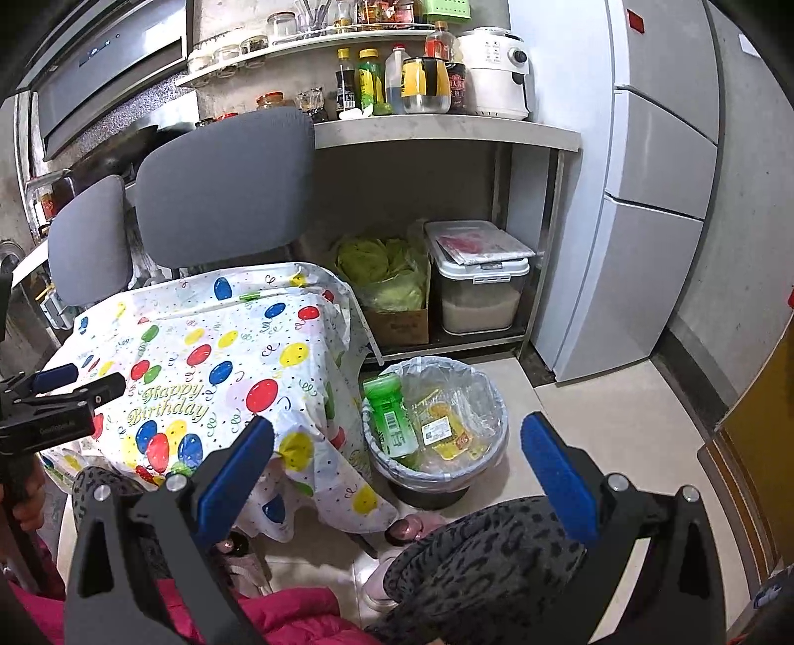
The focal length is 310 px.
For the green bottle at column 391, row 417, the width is 6.4 centimetres.
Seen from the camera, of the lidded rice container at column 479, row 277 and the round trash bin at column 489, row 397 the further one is the lidded rice container.
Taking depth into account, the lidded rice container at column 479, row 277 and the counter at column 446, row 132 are 37.5 centimetres apart.
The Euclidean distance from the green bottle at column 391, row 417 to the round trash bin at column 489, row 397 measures 19.3 centimetres.
